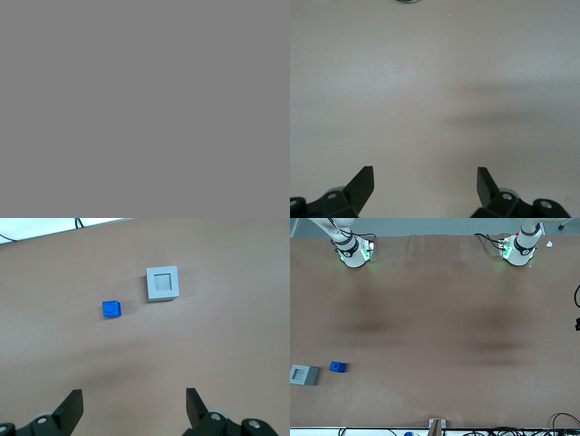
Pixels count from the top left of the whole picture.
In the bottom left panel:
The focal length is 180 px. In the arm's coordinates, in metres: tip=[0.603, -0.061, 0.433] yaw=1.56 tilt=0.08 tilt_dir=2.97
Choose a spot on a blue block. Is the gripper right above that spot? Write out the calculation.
Blue block: at (111, 308)
Going straight down, the gripper lands at: (143, 336)
Offset right in the image ≈ -0.090 m
Offset up in the image ≈ 0.092 m
Image right, in the arm's axes = (cos(yaw), sin(yaw)) = (cos(1.56), sin(1.56)) = (0.011, 1.000)
Image up, in the arm's axes = (-sin(yaw), cos(yaw)) = (-1.000, 0.011)
Move = offset right × image right + offset up × image up = -0.090 × (0.011, 1.000) + 0.092 × (-1.000, 0.011) = (-0.093, -0.089) m
Goal = tip + move = (0.603, -0.061) + (-0.093, -0.089) = (0.510, -0.150) m
Length of the move = √((-0.093)² + (-0.089)²) = 0.129 m
Lined up (within 0.02 m)? 0.129 ≥ 0.02, so no
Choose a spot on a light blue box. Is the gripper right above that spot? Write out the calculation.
Light blue box: at (162, 283)
Going straight down, the gripper lands at: (143, 336)
Offset right in the image ≈ 0.061 m
Offset up in the image ≈ 0.164 m
Image right, in the arm's axes = (cos(yaw), sin(yaw)) = (cos(1.56), sin(1.56)) = (0.011, 1.000)
Image up, in the arm's axes = (-sin(yaw), cos(yaw)) = (-1.000, 0.011)
Move = offset right × image right + offset up × image up = 0.061 × (0.011, 1.000) + 0.164 × (-1.000, 0.011) = (-0.163, 0.063) m
Goal = tip + move = (0.603, -0.061) + (-0.163, 0.063) = (0.440, 0.002) m
Length of the move = √((-0.163)² + 0.063²) = 0.175 m
Lined up (within 0.02 m)? 0.175 ≥ 0.02, so no
